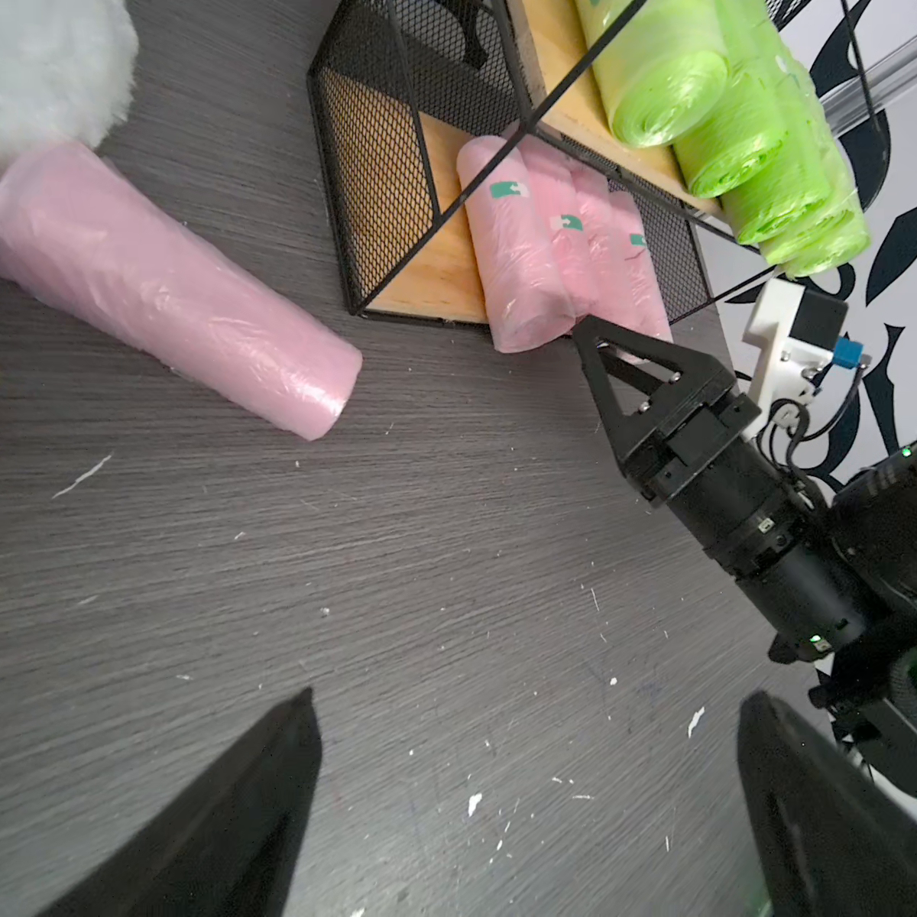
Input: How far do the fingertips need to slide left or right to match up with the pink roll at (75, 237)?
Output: Approximately 15.9 centimeters left.
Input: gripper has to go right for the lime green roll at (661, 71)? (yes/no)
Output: Yes
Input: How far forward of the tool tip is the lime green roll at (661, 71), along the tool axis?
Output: The lime green roll at (661, 71): 18.3 centimeters.
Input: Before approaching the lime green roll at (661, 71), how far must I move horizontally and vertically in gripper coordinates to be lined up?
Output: The gripper should go 5.7 centimeters right and 11.9 centimeters up.
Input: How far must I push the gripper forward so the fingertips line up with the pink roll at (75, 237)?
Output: I'd say 13.2 centimeters.
